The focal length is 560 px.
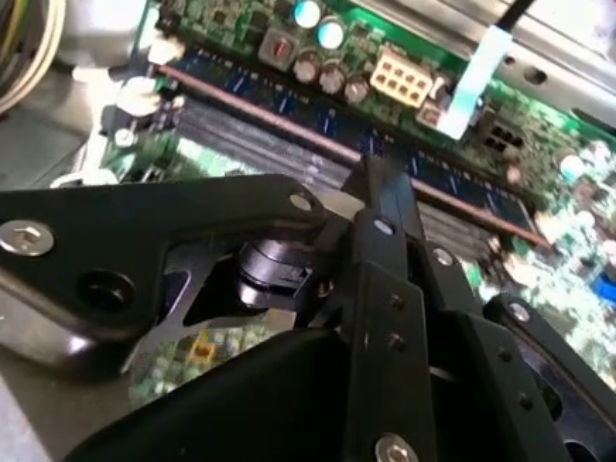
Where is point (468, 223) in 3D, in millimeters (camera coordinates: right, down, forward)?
(62, -3, 211)

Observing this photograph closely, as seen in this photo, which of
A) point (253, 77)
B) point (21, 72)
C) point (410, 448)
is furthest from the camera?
point (21, 72)

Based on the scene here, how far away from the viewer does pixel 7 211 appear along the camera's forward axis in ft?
0.250

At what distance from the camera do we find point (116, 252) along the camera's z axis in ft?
0.257

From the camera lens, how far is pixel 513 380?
0.273ft

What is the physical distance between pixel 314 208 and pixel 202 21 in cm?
10.1

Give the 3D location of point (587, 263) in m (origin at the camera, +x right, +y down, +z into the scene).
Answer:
(0.115, 0.014, 0.221)

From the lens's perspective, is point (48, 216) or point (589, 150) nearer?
point (48, 216)

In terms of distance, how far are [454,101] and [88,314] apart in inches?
5.36

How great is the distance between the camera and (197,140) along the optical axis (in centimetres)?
20.6

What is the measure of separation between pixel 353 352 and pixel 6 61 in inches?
7.03

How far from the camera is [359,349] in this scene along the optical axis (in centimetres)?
7.7

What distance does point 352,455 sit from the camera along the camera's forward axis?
61mm

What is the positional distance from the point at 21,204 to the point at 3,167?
130mm

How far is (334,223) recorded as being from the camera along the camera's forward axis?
12.2 centimetres

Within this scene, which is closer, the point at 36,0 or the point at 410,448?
the point at 410,448

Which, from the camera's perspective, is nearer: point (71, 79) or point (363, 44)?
point (363, 44)

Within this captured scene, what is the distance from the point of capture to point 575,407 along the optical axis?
0.317ft

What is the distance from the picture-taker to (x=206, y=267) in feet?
0.321

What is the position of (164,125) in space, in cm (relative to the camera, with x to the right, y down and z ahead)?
(-5.0, -3.7, 19.9)

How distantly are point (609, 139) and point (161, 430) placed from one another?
189 mm

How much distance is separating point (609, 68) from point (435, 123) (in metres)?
0.070

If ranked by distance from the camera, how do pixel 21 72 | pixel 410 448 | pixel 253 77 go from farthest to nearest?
1. pixel 21 72
2. pixel 253 77
3. pixel 410 448
